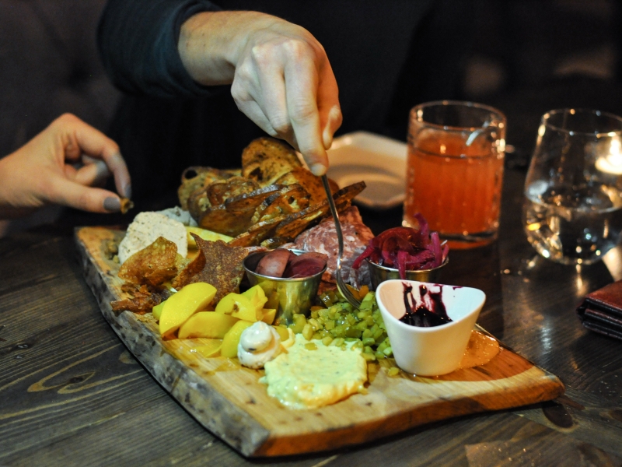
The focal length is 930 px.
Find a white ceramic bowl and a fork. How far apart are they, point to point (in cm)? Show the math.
White ceramic bowl: pixel (433, 338), depth ≈ 50.8 cm
Fork: pixel (340, 252), depth ≈ 60.0 cm
Gap across the image ≈ 6.6 cm
Depth gap = 60.0 - 50.8 = 9.2 cm
Distance = √(gap across the image² + depth gap²) = √(6.6² + 9.2²) = 11.3 cm
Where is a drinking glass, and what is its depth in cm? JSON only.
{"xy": [456, 170], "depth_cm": 69.5}
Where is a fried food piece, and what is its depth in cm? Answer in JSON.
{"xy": [295, 220], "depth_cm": 62.6}
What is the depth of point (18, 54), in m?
0.87
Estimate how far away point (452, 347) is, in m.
0.52
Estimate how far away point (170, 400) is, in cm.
52.7
